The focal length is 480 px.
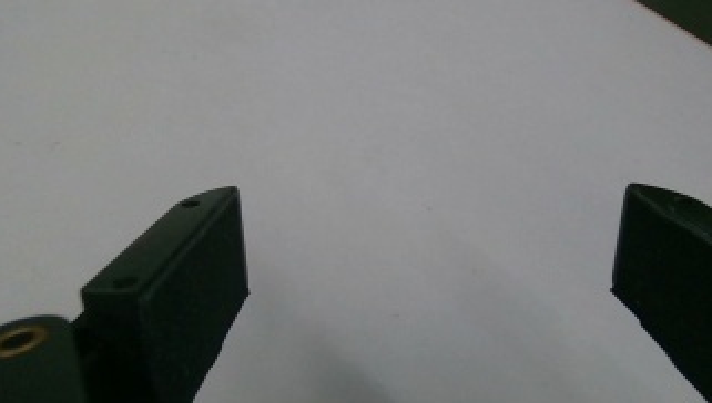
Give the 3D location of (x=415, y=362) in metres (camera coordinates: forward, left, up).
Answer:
(0.148, -0.018, -0.049)

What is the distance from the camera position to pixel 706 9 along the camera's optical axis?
1402mm

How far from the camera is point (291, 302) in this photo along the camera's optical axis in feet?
0.50

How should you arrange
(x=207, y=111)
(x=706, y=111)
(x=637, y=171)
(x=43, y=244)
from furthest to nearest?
(x=706, y=111) > (x=637, y=171) > (x=207, y=111) > (x=43, y=244)

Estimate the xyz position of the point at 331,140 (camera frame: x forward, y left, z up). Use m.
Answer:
(0.197, 0.010, 0.025)

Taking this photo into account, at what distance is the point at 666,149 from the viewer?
24.3 cm

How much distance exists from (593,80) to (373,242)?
0.613 ft

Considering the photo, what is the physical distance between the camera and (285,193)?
176mm

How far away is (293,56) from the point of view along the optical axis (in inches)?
8.85

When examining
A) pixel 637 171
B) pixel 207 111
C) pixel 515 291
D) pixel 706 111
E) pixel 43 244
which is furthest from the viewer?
pixel 706 111

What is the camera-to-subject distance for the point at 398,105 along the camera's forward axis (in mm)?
219

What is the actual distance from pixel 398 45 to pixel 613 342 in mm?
170

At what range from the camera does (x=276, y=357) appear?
5.56 inches

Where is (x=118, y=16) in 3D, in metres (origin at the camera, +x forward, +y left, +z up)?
(0.217, 0.105, 0.083)

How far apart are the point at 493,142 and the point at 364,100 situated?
2.44 inches

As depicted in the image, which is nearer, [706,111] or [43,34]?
[43,34]

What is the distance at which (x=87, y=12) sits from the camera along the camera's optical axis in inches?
8.42

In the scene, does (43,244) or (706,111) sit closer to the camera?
(43,244)

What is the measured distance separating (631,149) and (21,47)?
0.910 feet

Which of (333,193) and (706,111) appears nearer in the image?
(333,193)

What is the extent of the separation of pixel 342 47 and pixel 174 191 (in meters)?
0.11

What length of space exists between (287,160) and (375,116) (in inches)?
1.91

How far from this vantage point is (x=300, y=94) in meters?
0.21
